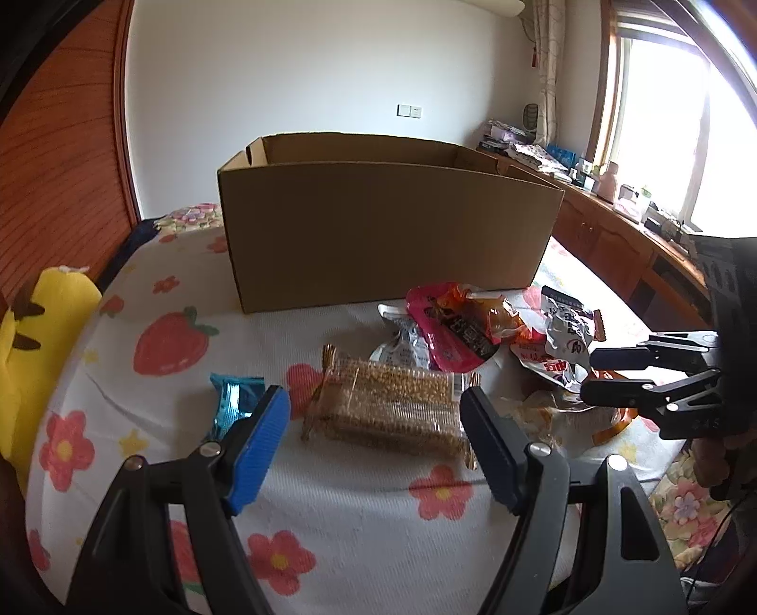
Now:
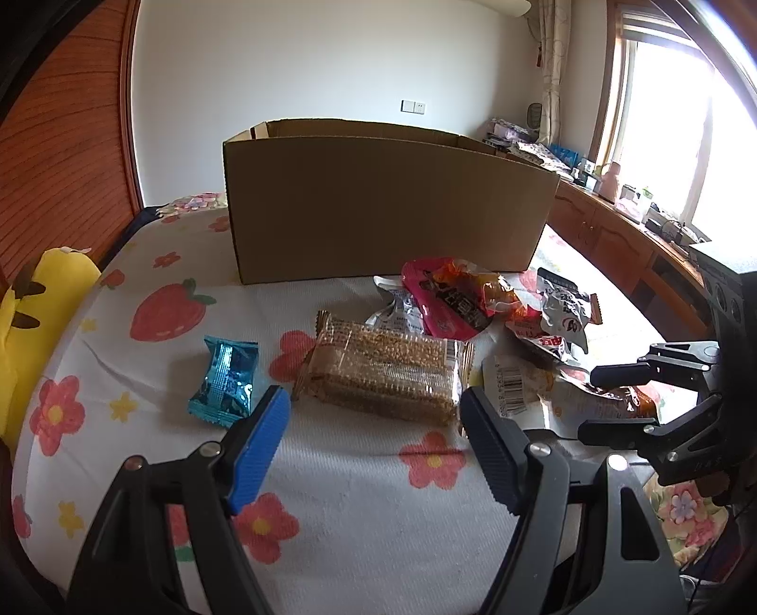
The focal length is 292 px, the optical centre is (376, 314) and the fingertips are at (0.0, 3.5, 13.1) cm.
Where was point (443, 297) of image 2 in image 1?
[448, 325]
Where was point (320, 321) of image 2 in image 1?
[326, 358]
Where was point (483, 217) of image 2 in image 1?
[487, 238]
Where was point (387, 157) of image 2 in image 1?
[389, 183]
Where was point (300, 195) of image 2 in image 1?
[300, 224]
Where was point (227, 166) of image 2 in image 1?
[223, 195]
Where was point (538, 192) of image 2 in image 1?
[541, 210]
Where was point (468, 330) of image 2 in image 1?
[474, 359]
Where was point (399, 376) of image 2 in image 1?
[407, 415]
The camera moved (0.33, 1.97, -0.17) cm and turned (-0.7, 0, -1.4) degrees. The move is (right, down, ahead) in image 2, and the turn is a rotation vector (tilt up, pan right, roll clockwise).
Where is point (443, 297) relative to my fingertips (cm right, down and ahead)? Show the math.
Same point in image 1: (448, 325)
Lens distortion: small
With the camera's turn undone = (448, 325) rotated by (0.7, 0, 1.4) degrees = (448, 323)
Parallax in y = 323 - 297 = 26 px
Pixels from centre = 323 - 314 = 9 px
Depth = (focal length * move down - pixels from centre * move ahead) / parallax = (292 * 1.97 - 9 * (-0.17)) / 26 = (575.24 - (-1.53)) / 26 = 576.77 / 26 = 22.2 cm
Right of the camera = (x - centre x) * depth / focal length = (443 - 376) * 22.2 / 292 = 5.1 cm
Down from the camera = (y - centre y) * depth / focal length = (297 - 314) * 22.2 / 292 = -1.3 cm
From the fingertips = (right, down, depth) - fingertips = (5.1, -1.3, 22.2) - (0.0, 3.5, 13.1) = (5.1, -4.8, 9.1) cm
Between the fingers? no
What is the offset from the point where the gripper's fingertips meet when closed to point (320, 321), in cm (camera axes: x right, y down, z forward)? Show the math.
Same point in image 1: (326, 358)
Lens distortion: small
With the camera's turn undone = (326, 358) rotated by (0.7, 0, 1.4) degrees = (325, 353)
Parallax in y = 353 - 321 = 32 px
Pixels from centre = 353 - 314 = 39 px
Depth = (focal length * move down - pixels from centre * move ahead) / parallax = (292 * 1.97 - 39 * (-0.17)) / 32 = (575.24 - (-6.63)) / 32 = 581.87 / 32 = 18.2 cm
Right of the camera = (x - centre x) * depth / focal length = (320 - 376) * 18.2 / 292 = -3.5 cm
Down from the camera = (y - centre y) * depth / focal length = (321 - 314) * 18.2 / 292 = 0.4 cm
From the fingertips = (right, down, depth) - fingertips = (-3.5, 0.4, 18.2) - (0.0, 3.5, 13.1) = (-3.5, -3.1, 5.1) cm
Between the fingers? no
